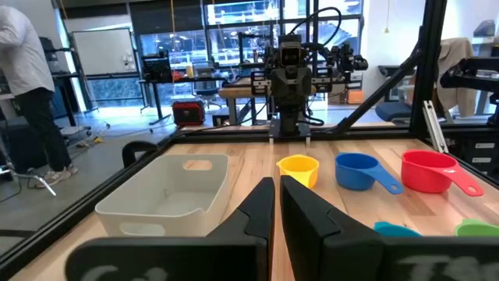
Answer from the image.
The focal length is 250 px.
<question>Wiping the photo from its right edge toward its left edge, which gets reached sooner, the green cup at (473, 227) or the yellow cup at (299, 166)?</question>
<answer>the green cup</answer>
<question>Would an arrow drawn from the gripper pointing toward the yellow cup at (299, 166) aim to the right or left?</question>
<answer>right</answer>
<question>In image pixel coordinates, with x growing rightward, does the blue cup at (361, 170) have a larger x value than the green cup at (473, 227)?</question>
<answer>no</answer>
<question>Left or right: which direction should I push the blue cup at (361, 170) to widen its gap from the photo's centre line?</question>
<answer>right</answer>
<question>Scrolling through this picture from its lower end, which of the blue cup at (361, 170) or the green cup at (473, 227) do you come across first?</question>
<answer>the green cup</answer>
